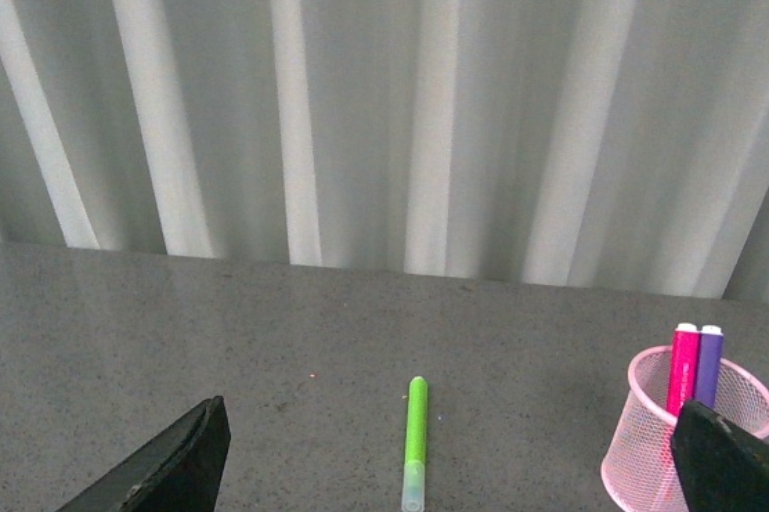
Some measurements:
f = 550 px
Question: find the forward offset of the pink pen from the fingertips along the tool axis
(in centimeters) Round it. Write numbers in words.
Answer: twenty-one centimetres

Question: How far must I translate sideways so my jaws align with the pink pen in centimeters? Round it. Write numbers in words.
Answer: eighteen centimetres to the right

